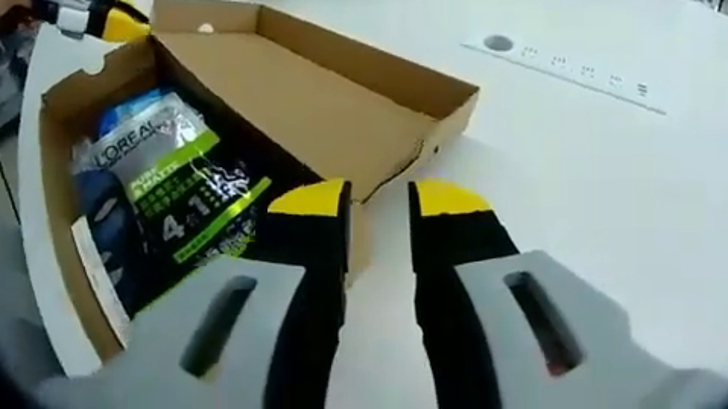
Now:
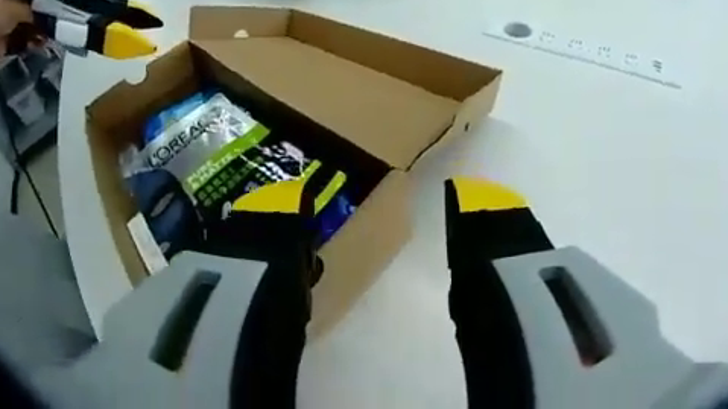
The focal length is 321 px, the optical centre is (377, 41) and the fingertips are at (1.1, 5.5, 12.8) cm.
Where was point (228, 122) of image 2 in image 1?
[179, 125]
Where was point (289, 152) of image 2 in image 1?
[238, 165]
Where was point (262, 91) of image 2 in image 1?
[213, 94]
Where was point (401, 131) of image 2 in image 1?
[364, 147]
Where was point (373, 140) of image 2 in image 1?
[331, 156]
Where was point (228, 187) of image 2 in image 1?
[172, 199]
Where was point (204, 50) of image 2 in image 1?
[162, 44]
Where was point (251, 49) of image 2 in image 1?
[211, 45]
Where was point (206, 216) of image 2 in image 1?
[146, 228]
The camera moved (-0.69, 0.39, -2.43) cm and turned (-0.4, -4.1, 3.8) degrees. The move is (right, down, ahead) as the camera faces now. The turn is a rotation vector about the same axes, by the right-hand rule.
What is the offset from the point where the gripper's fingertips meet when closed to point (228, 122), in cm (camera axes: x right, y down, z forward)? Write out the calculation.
Same point in image 1: (179, 125)
Lens distortion: too large to triangulate
Depth by eye ≈ 22.8 cm
Right of the camera ≈ -11.7 cm
Down from the camera ≈ 6.4 cm
Offset = (right, down, depth) - fingertips = (-11.7, 6.4, 22.8) - (1.1, 5.5, 12.8) = (-12.8, 0.9, 10.0) cm
If I closed now, would that point be between the fingertips? no
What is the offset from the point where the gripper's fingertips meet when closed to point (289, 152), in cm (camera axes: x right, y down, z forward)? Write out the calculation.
Same point in image 1: (238, 165)
Lens distortion: too large to triangulate
Depth by eye ≈ 19.4 cm
Right of the camera ≈ -5.7 cm
Down from the camera ≈ 7.2 cm
Offset = (right, down, depth) - fingertips = (-5.7, 7.2, 19.4) - (1.1, 5.5, 12.8) = (-6.8, 1.7, 6.6) cm
If I closed now, would that point be between the fingertips? no
